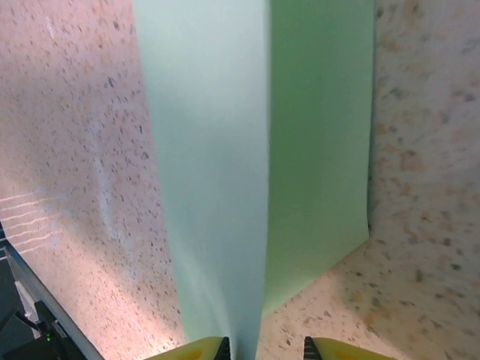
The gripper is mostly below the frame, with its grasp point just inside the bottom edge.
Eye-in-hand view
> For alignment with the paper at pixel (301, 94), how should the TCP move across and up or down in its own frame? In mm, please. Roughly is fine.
7 right and 63 up
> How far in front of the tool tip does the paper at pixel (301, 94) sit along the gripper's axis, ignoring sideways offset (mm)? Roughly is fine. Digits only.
11
